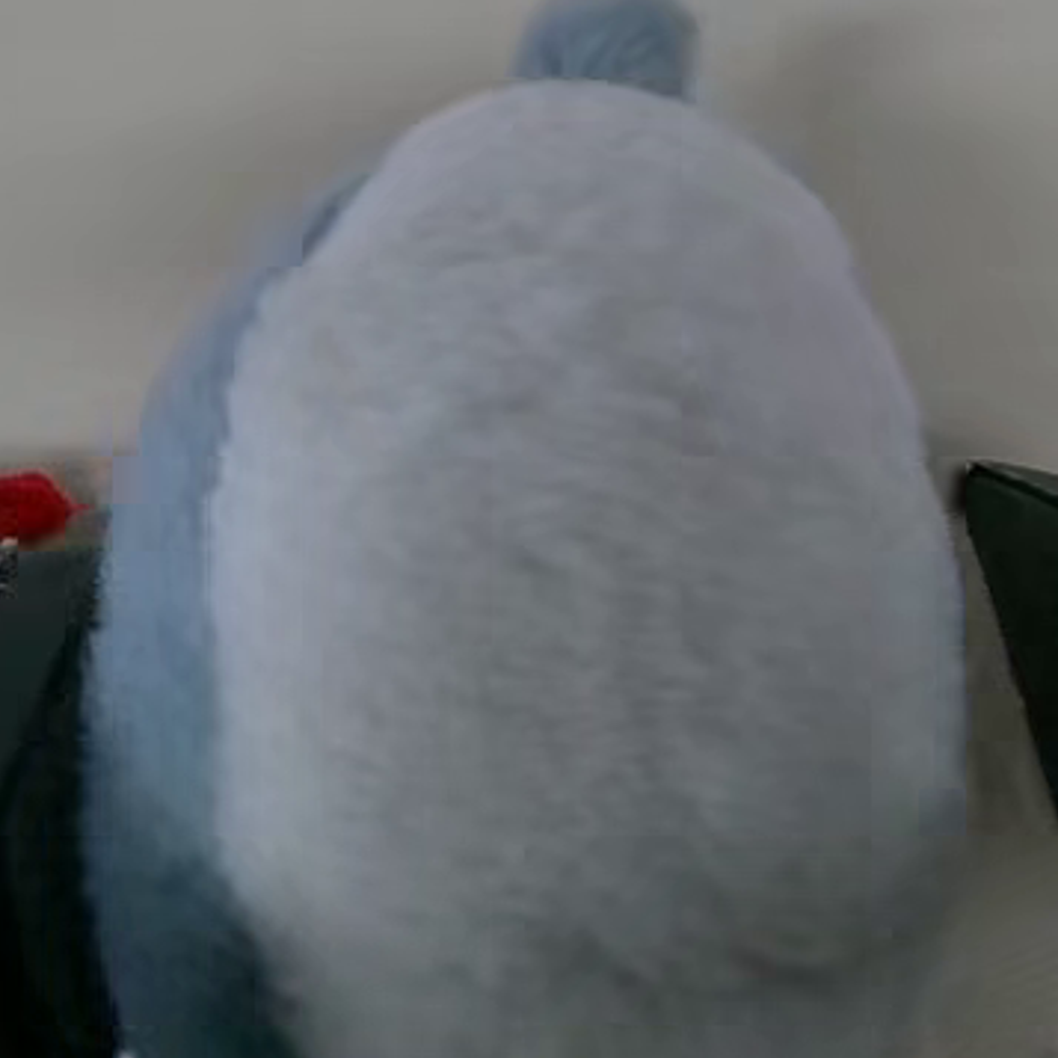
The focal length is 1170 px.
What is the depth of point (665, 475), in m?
0.067
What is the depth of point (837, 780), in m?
0.068
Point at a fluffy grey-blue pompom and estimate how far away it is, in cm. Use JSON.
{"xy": [614, 25], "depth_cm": 9.9}
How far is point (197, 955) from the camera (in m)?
0.066
